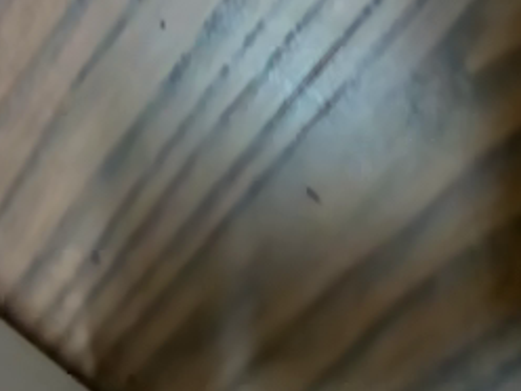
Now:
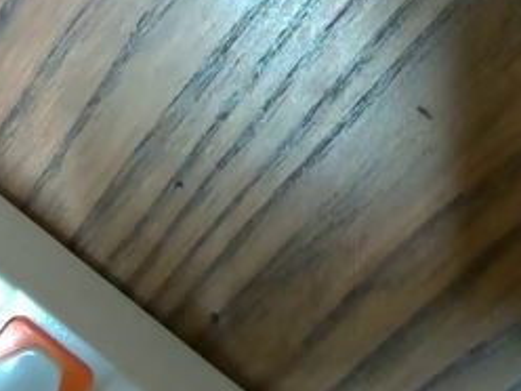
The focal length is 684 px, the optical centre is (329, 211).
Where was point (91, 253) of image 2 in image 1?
[20, 320]
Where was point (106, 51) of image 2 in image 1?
[27, 138]
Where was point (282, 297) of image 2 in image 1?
[193, 361]
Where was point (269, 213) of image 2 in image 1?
[178, 284]
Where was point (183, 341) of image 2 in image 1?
out of view
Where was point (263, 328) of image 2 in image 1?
[177, 390]
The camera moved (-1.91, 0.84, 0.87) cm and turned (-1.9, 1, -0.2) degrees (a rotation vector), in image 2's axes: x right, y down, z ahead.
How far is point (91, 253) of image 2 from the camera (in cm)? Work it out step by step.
Match in image 1: (20, 320)
Lens distortion: small
Without the rotation = (20, 320) rotated by (1.9, -1, 0.2) degrees = (7, 297)
Parallax in x = 7 - 91 = -84 px
Pixels from centre = 7 - 329 = -322 px
Depth = (focal length · move right - pixels from centre · move ahead) / parallax = (684 · (-1.91) - (-322) · 0.87) / (-84) = (-1306.44 - (-280.14)) / (-84) = -1026.3 / (-84) = 12.2 cm
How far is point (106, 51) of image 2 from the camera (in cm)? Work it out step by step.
Match in image 1: (27, 138)
Lens distortion: small
Without the rotation = (27, 138) rotated by (1.9, -1, 0.2) degrees = (12, 113)
Parallax in x = 12 - 106 = -94 px
Pixels from centre = 12 - 329 = -317 px
Depth = (focal length · move right - pixels from centre · move ahead) / parallax = (684 · (-1.91) - (-317) · 0.87) / (-94) = (-1306.44 - (-275.79)) / (-94) = -1030.65 / (-94) = 11.0 cm
